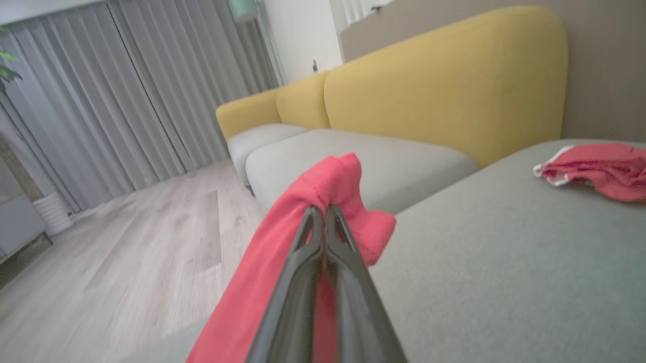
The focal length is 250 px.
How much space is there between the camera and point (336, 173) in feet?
0.350

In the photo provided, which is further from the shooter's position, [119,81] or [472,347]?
[119,81]

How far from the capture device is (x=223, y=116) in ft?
8.292

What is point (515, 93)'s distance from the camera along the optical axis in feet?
2.002

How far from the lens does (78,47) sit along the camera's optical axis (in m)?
2.483

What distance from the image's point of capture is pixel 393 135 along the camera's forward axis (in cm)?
104.4

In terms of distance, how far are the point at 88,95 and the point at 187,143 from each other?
1.110 meters

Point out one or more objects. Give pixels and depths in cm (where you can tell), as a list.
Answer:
- garment (328, 183)
- yellow backrest (443, 75): 72.6 cm

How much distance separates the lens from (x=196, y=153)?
323.9 cm

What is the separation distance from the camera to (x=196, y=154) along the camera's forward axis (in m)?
3.248

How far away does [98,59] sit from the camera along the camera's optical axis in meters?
2.575

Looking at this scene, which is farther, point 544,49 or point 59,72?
point 59,72

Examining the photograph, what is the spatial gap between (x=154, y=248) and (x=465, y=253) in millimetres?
1649

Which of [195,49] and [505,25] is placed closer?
[505,25]

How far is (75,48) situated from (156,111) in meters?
0.957

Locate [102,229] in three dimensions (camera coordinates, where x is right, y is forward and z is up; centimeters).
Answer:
(-185.7, 201.8, -31.4)

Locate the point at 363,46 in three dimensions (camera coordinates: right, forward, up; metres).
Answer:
(0.248, 1.502, 0.899)

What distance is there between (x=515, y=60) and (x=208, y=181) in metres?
2.547
